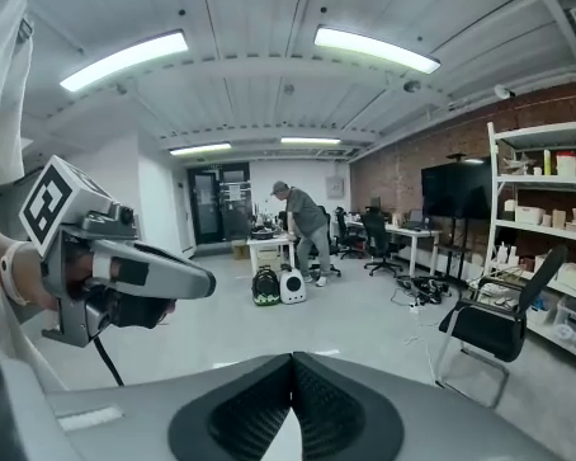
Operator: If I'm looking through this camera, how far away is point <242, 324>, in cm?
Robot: 190.2 cm.
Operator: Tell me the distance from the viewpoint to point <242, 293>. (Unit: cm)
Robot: 273.6 cm.
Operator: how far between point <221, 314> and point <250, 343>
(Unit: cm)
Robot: 74.4 cm.
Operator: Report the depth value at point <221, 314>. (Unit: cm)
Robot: 214.0 cm.
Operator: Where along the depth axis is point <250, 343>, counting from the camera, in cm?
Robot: 156.4 cm.
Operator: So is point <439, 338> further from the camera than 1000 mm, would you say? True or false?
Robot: True.
